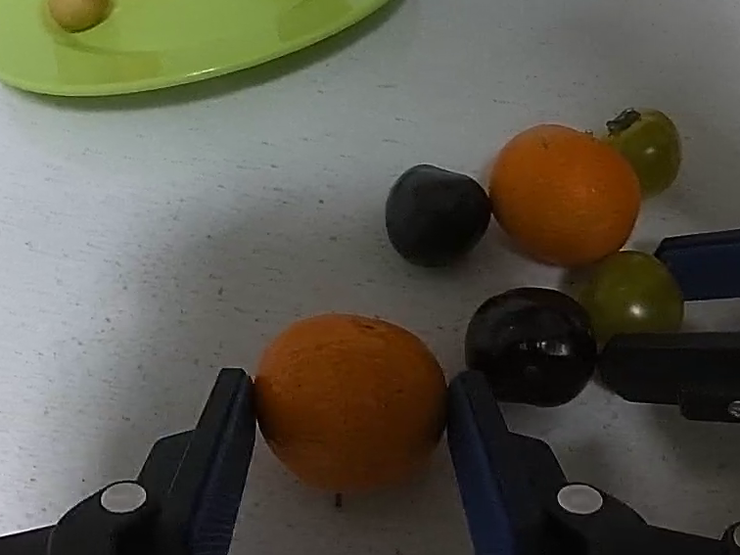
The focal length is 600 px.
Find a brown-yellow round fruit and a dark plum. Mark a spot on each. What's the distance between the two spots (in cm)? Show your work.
Brown-yellow round fruit: pixel (348, 393), depth ≈ 10.5 cm
Dark plum: pixel (529, 340), depth ≈ 12.4 cm
Gap across the image ≈ 3.9 cm
Depth gap = 12.4 − 10.5 = 1.9 cm
Distance = √(gap across the image² + depth gap²) = √(3.9² + 1.9²) = 4.3 cm
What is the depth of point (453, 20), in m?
0.239
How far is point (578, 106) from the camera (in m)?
0.204
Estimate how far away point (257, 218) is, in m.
0.177
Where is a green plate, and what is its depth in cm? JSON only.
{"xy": [197, 9], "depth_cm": 24.5}
